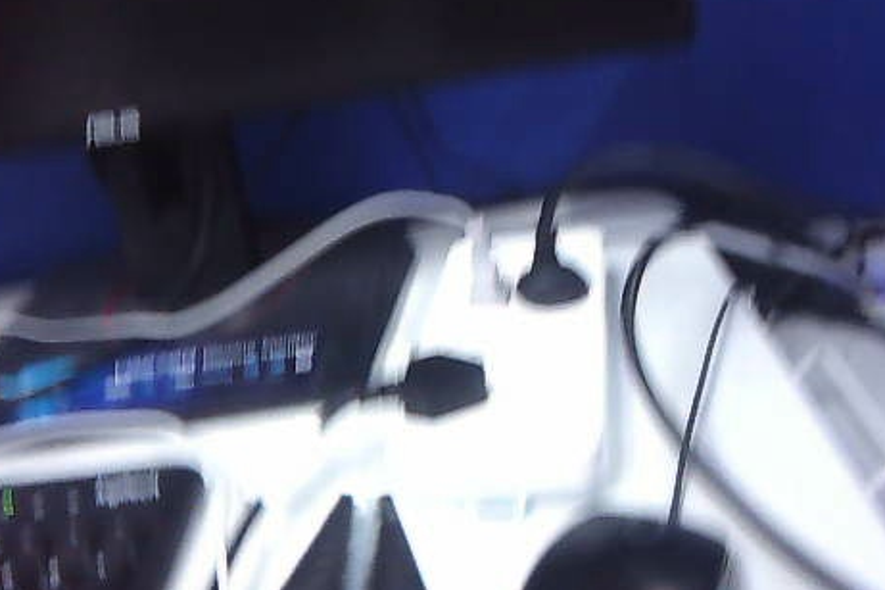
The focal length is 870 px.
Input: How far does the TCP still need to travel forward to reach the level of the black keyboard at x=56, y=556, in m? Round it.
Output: Something like 0.16m.
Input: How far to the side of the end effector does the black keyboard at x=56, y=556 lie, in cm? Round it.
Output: 15cm left.
